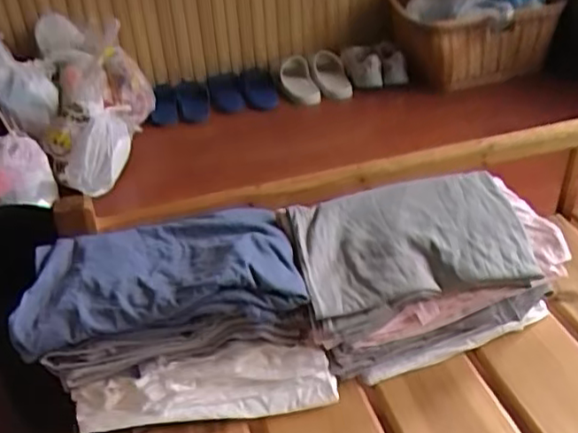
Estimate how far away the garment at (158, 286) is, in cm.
65.1
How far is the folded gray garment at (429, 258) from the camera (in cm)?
70.1
